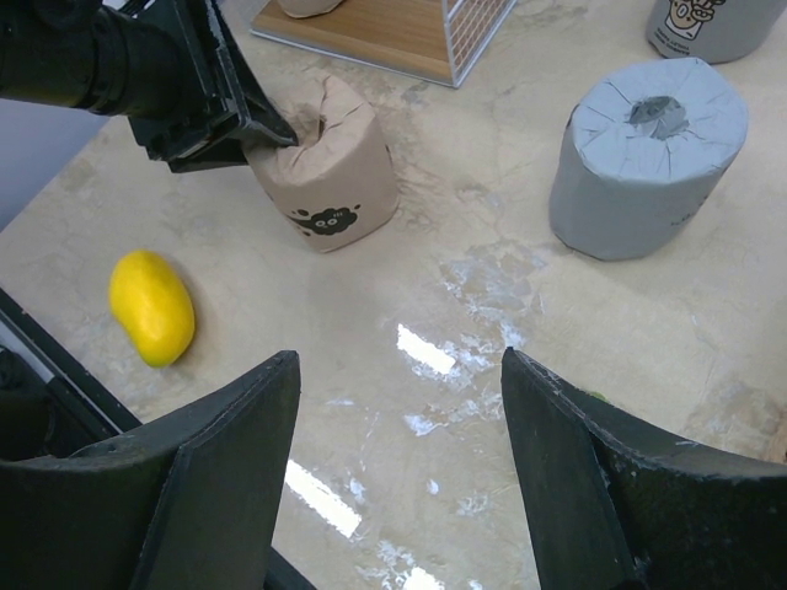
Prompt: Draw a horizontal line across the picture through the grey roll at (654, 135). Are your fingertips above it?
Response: No.

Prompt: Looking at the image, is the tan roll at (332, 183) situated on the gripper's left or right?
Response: In this image, the tan roll at (332, 183) sits on the gripper's left.

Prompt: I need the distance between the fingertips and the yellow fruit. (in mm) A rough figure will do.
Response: The gap between the jaw tips and the yellow fruit is about 345 mm.

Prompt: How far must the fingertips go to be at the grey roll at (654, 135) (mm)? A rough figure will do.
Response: Measured from the fingertips, the grey roll at (654, 135) is 264 mm away.

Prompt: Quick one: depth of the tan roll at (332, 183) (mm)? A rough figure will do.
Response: Measured from the camera, the tan roll at (332, 183) is 373 mm away.

